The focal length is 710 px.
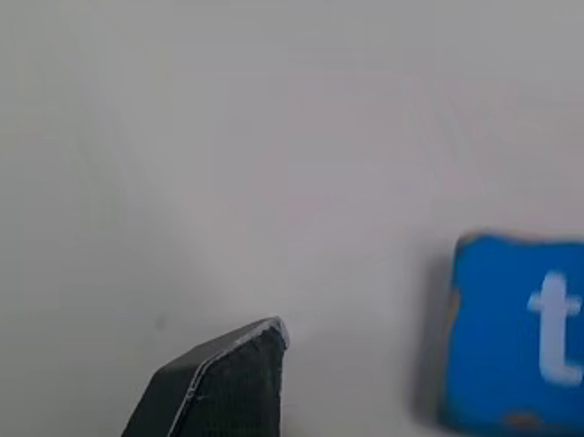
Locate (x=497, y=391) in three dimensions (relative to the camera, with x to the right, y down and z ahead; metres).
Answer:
(0.028, 0.023, 0.091)

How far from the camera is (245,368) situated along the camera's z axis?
86 mm

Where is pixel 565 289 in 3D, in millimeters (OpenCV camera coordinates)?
(39, 10, 97)

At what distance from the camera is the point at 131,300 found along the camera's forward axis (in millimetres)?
122

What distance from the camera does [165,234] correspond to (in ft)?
0.421

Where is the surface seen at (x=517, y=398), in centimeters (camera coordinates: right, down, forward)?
(3.0, 2.4, 9.0)

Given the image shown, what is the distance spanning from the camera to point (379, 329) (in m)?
0.111

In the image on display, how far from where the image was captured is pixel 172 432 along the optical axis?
0.225 feet

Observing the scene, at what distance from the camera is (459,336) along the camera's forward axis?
0.316 ft

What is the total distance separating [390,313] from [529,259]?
0.079 feet

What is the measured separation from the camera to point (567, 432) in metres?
0.087

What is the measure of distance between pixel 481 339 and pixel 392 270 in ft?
0.081

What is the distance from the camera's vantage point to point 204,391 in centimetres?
7.5

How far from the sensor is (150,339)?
117 millimetres
